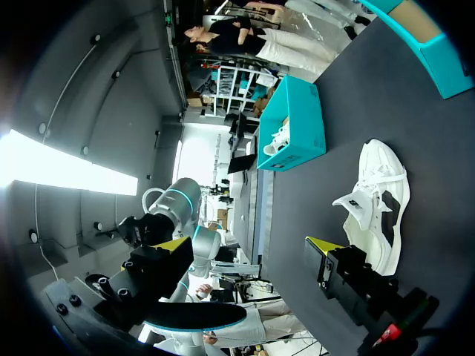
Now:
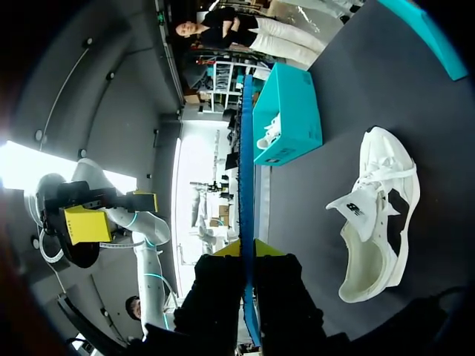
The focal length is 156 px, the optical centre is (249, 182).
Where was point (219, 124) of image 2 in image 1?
[220, 128]
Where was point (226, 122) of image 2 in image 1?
[228, 127]
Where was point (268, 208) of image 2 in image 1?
[270, 211]
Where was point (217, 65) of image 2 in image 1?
[222, 70]
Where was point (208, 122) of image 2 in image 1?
[209, 126]
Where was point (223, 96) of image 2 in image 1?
[225, 100]
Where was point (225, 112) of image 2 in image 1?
[227, 116]
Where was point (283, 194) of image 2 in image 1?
[287, 198]
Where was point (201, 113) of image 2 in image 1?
[203, 116]
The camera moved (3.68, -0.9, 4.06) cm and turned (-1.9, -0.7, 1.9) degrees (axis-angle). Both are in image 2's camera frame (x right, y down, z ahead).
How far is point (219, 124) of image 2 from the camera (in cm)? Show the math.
Match in image 1: (220, 128)
Lens distortion: small
Without the rotation = (220, 128) rotated by (1.9, 0.7, -1.9) degrees = (220, 123)
Disparity in x = 220 − 219 = 1 px, too small to triangulate
Estimated depth ≈ 448.1 cm
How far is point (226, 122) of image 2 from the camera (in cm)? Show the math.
Match in image 1: (228, 127)
Lens distortion: small
Without the rotation = (228, 127) rotated by (1.9, 0.7, -1.9) degrees = (228, 122)
Disparity in x = 228 − 226 = 2 px, too small to triangulate
Estimated depth ≈ 445.9 cm
